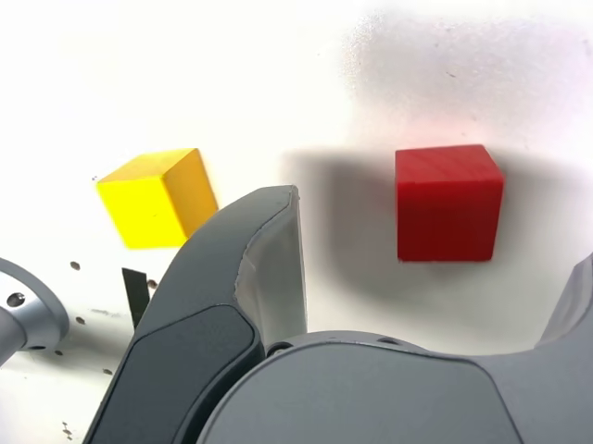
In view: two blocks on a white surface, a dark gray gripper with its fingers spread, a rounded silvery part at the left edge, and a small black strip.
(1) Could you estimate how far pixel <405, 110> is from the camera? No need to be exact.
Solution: Maybe 17 centimeters.
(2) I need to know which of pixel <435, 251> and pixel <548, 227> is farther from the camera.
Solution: Pixel <548, 227> sits farther back.
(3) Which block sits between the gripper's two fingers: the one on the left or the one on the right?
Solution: Right
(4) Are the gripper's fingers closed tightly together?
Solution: No, they're open
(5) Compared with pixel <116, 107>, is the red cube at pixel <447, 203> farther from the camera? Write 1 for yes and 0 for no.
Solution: 0
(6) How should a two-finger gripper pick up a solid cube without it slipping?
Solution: Grip two opposite flat sides
